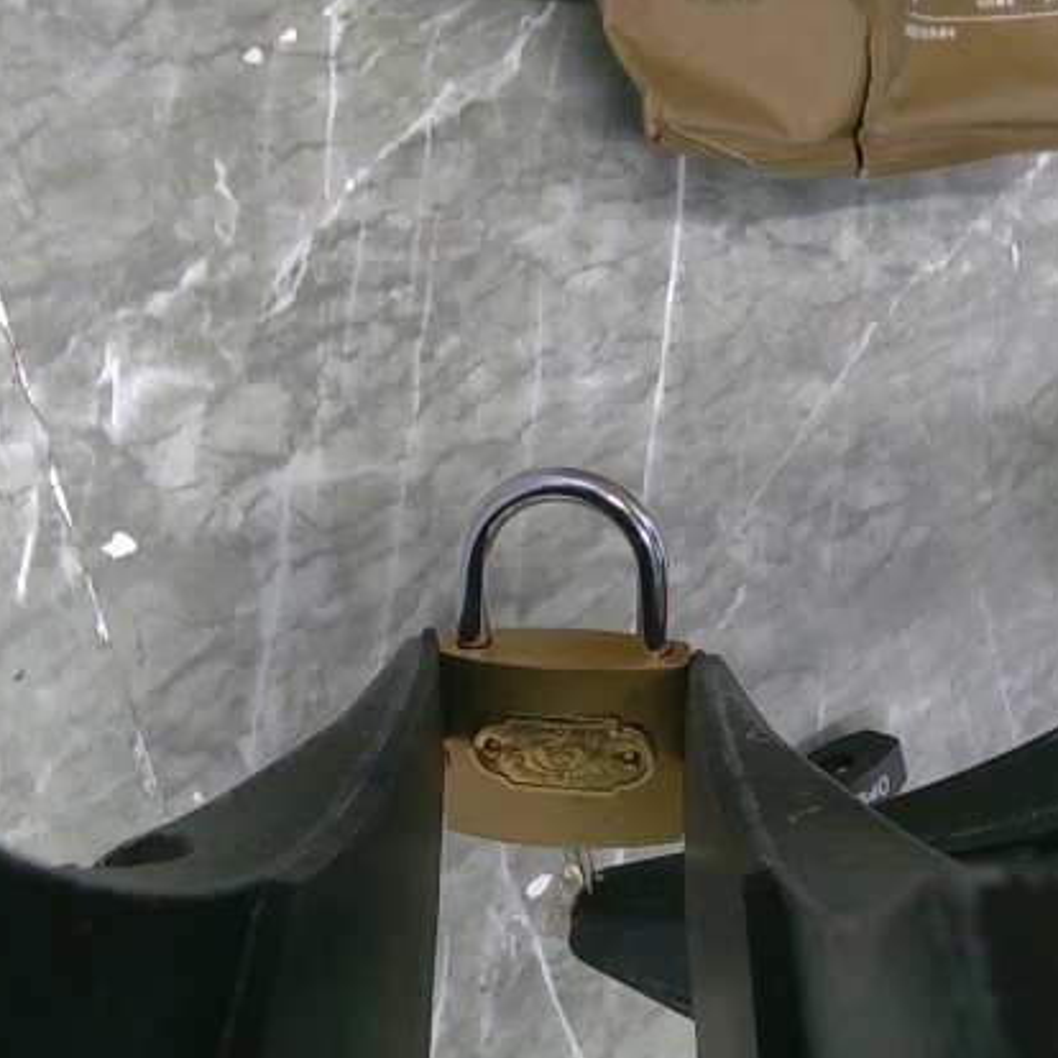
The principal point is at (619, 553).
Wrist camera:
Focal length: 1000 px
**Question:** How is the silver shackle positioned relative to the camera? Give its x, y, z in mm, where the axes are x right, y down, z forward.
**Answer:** (-12, -9, 138)

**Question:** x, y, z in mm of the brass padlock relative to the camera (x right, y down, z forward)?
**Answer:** (-8, 24, 143)

